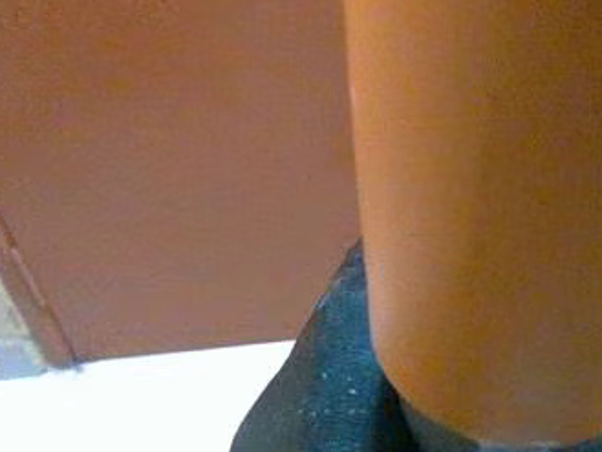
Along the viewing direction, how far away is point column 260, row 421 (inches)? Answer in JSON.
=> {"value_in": 2.6}
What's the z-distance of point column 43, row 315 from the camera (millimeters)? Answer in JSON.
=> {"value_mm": 1128}
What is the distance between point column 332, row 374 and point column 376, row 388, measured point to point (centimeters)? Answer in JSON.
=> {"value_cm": 0.4}
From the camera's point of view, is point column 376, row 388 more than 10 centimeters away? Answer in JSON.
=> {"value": false}
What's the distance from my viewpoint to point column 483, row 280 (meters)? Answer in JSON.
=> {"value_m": 0.061}
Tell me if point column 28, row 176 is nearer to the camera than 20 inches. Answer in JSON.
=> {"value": false}
